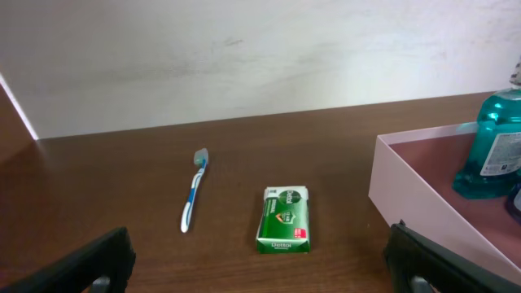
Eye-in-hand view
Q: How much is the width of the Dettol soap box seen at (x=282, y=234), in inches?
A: 2.0
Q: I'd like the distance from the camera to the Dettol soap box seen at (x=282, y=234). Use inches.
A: 11.0
